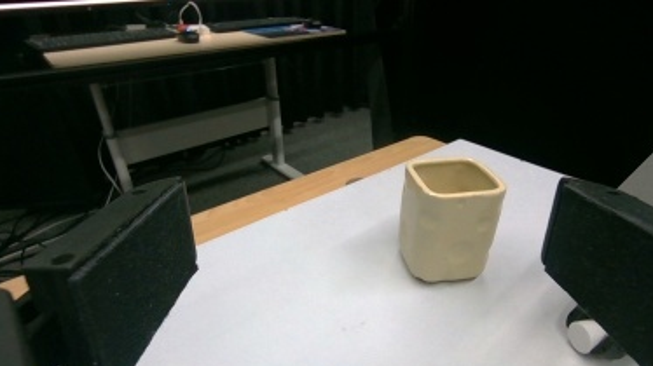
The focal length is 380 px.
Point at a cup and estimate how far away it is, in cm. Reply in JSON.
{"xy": [461, 229], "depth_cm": 35.6}
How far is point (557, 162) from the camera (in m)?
1.074
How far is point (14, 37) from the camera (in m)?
1.446
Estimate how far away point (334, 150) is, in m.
2.323
